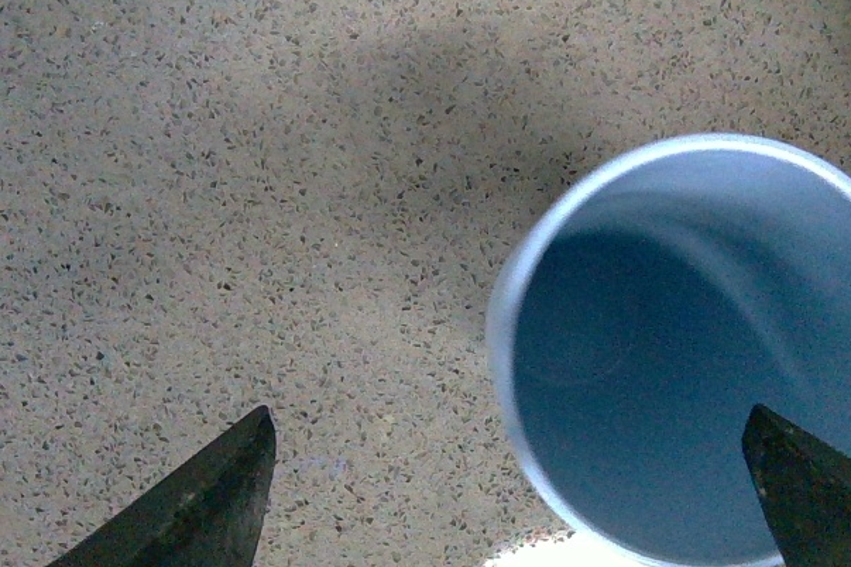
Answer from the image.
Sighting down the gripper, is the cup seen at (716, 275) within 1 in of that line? no
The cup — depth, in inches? The cup sits about 5.9 in away.
